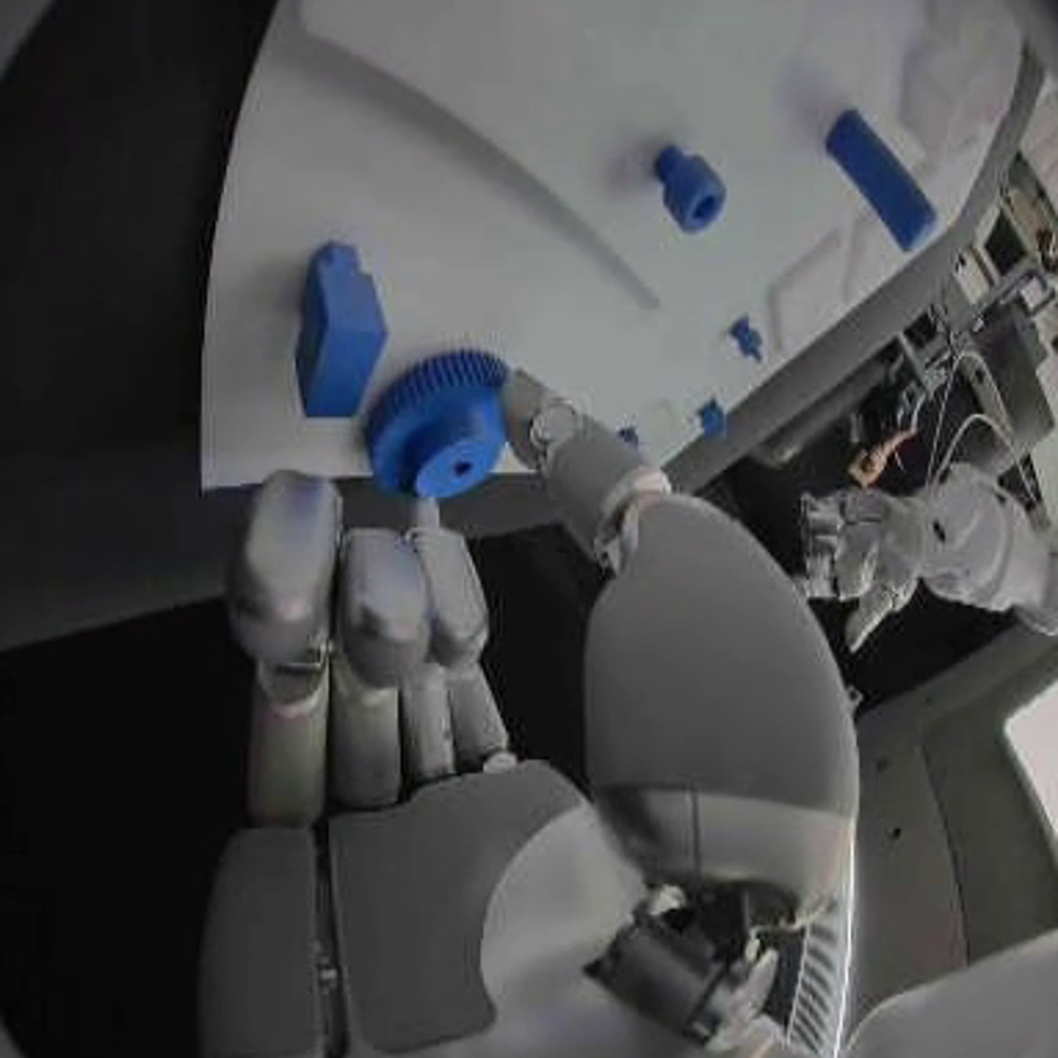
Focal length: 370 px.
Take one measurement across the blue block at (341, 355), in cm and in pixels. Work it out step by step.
True size ~ 3.2 cm
Edge pixels: (341, 244), (341, 418)
Apparent size = 418 - 244 = 174 px
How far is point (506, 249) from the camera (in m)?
0.09
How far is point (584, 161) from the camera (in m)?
0.07
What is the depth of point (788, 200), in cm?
9.8
